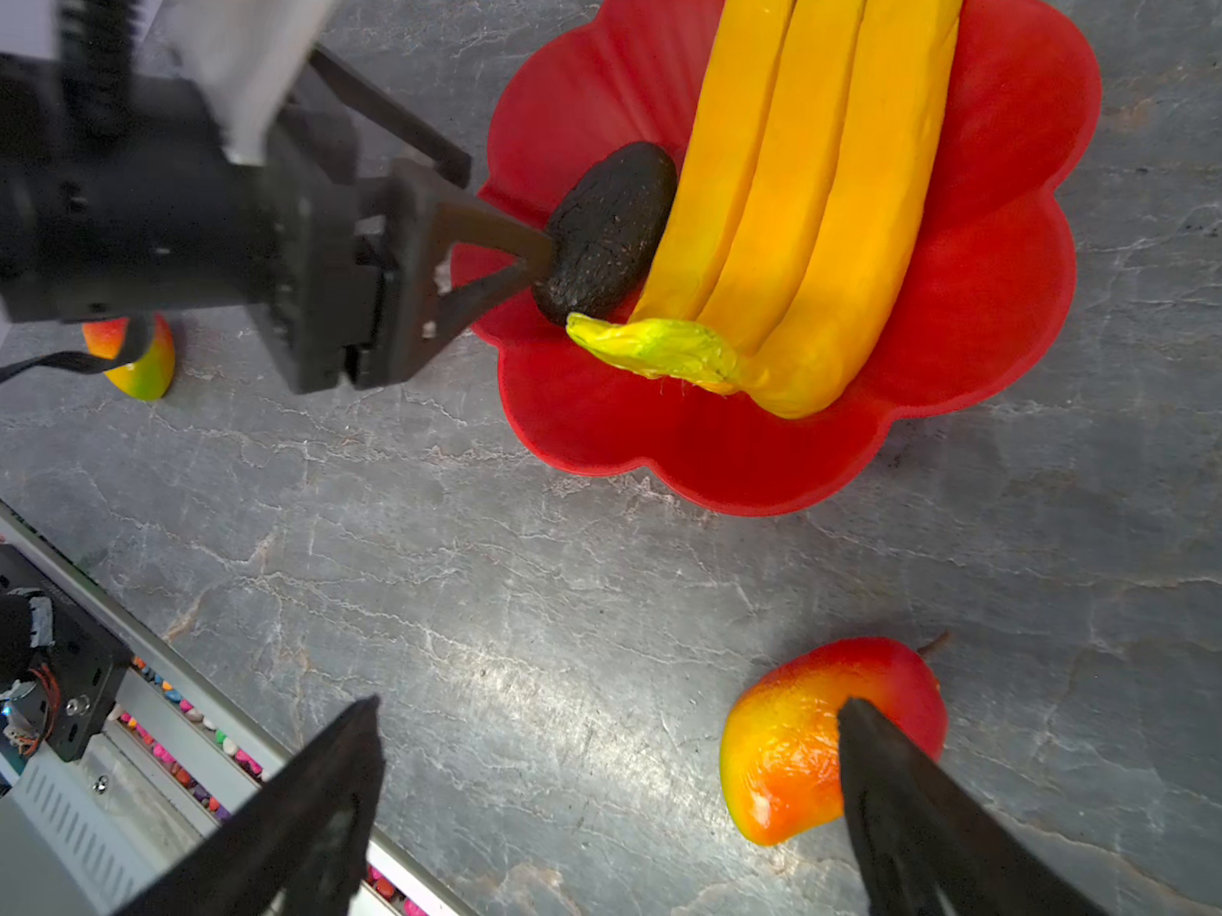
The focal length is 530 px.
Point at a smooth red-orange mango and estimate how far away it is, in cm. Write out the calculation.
Location: (785, 758)
Opposite edges: (722, 792), (932, 671)
Apparent span = sqrt((932 - 722)^2 + (792 - 671)^2) = 242 px
Actual span: about 8.1 cm
Depth = focal length * actual span / apparent span = 530 * 8.1 / 242 = 17.7 cm
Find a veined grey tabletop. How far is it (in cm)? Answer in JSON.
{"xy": [581, 586], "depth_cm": 25.4}
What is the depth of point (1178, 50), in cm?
21.5
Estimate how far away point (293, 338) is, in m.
0.156
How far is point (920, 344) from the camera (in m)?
0.200
